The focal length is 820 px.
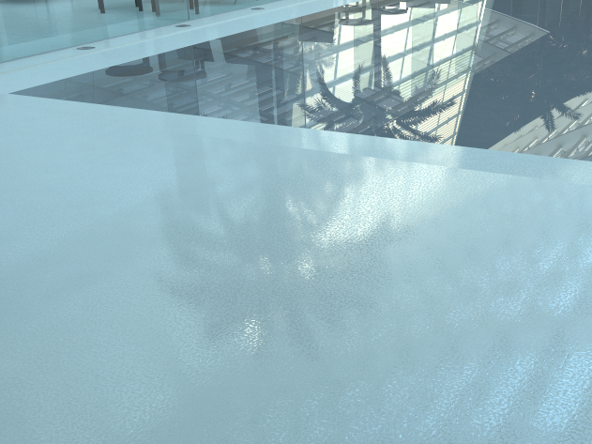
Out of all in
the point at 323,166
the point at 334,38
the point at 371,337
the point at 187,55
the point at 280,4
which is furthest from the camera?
the point at 280,4

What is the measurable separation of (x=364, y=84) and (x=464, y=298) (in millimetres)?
4286

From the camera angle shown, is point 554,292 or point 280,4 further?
point 280,4

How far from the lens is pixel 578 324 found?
9.73ft

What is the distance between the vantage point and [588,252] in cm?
358

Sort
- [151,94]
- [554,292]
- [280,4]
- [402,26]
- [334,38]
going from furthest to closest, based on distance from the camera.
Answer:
[280,4], [402,26], [334,38], [151,94], [554,292]

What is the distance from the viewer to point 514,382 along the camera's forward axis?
2.62m

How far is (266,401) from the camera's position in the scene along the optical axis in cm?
259

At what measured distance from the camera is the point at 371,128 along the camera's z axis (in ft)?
19.3

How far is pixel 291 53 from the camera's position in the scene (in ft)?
28.7

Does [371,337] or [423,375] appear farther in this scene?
[371,337]

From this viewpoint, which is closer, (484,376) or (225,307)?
(484,376)

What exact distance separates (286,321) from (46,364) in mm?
874

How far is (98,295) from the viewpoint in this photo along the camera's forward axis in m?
3.39

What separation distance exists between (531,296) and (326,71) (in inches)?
195

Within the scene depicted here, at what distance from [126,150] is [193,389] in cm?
299

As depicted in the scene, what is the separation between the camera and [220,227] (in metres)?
4.05

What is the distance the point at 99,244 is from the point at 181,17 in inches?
292

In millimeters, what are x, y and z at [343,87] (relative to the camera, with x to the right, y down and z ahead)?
(414, -1130, 7149)

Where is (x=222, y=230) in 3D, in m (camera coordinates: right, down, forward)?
(-0.35, 0.05, 4.02)

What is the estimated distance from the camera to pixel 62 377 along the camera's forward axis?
279 centimetres

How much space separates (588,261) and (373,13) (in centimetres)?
850

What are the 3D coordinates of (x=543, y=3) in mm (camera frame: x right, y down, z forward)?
(3548, -3101, 11964)
